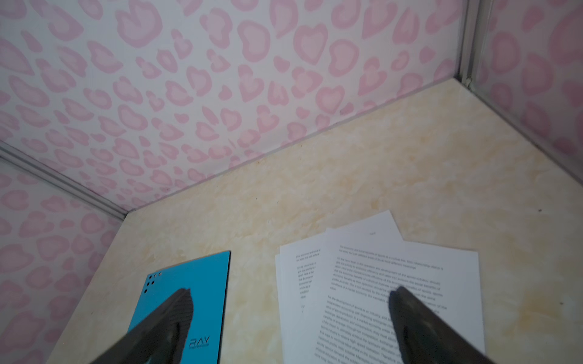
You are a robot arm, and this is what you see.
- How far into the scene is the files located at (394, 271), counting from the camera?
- Estimated at 0.295 m.
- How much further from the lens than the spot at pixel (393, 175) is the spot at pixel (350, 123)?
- It's 0.134 m deeper.
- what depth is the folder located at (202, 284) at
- Somewhere near 0.428 m.
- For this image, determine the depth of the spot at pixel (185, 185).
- Its depth is about 0.733 m.
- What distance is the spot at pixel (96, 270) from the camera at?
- It's about 0.721 m away.
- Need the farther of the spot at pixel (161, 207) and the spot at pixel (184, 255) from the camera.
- Farther: the spot at pixel (161, 207)
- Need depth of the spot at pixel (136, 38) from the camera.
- Roughly 0.427 m from the viewpoint.
